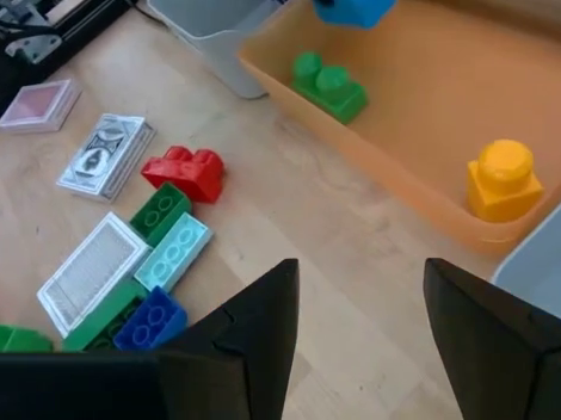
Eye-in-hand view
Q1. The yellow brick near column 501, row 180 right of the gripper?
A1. Yes.

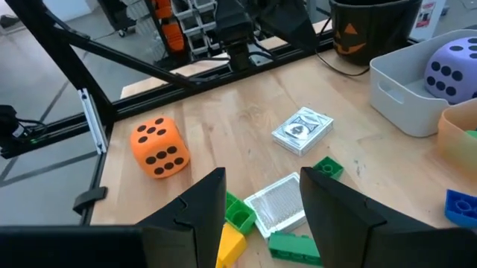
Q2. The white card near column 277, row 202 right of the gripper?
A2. Yes.

